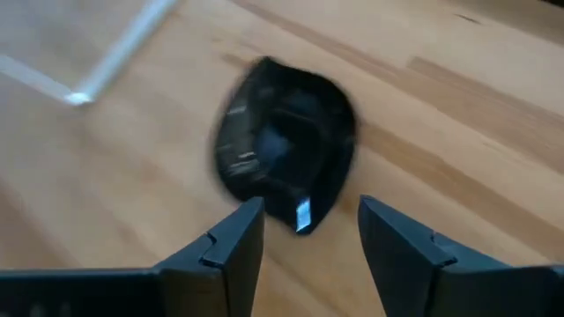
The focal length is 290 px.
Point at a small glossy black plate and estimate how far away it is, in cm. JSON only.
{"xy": [284, 144], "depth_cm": 17.2}
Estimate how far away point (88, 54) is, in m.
0.246
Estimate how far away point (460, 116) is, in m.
0.174
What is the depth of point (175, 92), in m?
0.218
